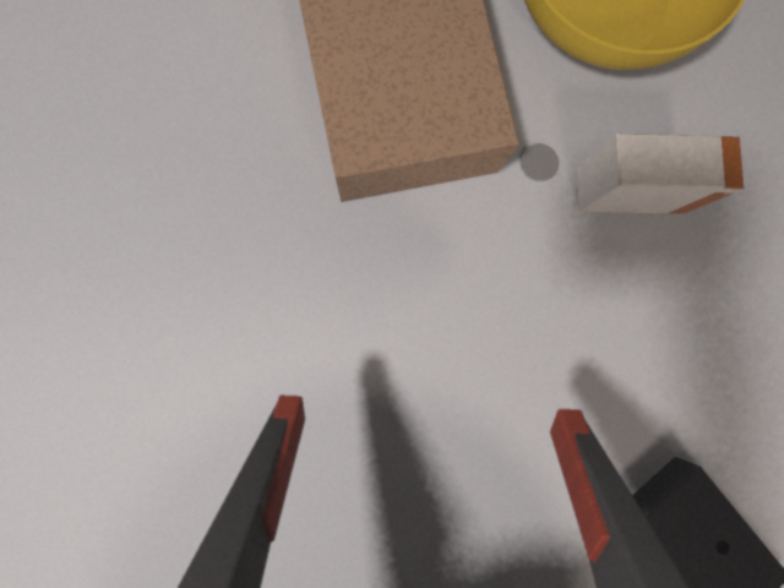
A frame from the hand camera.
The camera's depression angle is 83 degrees.
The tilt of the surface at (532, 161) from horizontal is 0 degrees.
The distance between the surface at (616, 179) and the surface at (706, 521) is 155 millimetres.
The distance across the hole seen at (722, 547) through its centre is 6 millimetres.
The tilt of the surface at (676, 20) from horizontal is 36 degrees.
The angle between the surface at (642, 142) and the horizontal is 0 degrees.
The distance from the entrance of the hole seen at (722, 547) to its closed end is 4 millimetres.
